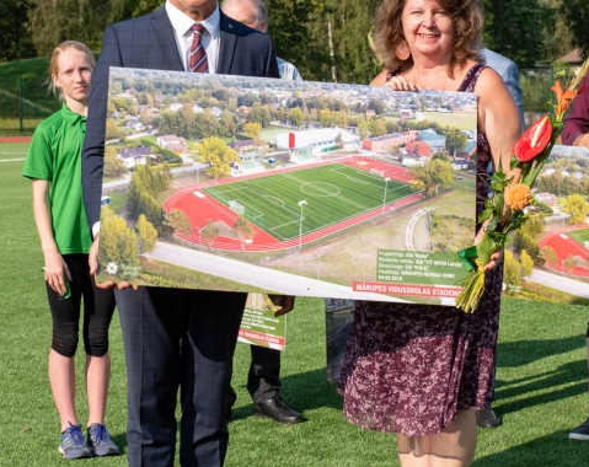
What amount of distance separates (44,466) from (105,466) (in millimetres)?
240

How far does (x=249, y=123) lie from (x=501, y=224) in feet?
2.62

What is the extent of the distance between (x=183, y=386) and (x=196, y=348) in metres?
0.17

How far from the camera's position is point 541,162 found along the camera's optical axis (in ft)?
11.3

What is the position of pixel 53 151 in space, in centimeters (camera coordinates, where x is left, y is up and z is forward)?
(101, 34, 498)

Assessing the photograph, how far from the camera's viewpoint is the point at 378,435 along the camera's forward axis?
5.19 meters

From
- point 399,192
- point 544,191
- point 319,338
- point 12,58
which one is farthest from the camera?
point 12,58

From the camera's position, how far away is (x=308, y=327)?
7703 millimetres

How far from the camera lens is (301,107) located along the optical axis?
3.22 metres

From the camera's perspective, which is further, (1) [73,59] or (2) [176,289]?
(1) [73,59]

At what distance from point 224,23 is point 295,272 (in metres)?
0.87

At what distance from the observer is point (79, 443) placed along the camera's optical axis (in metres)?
4.96

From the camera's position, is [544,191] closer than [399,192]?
No

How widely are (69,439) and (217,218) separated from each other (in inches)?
82.4

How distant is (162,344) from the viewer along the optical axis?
3.61 meters

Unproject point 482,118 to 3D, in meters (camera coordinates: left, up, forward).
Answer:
(-0.57, 0.35, 3.52)

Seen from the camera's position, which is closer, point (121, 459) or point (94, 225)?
point (94, 225)

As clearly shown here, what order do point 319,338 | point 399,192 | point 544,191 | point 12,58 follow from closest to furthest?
1. point 399,192
2. point 544,191
3. point 319,338
4. point 12,58

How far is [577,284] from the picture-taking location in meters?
4.49

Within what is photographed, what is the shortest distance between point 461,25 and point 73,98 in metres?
1.99

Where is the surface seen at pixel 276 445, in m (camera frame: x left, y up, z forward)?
(0.08, -0.92, 5.11)

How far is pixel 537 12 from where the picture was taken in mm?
70518

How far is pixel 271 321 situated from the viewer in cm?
555
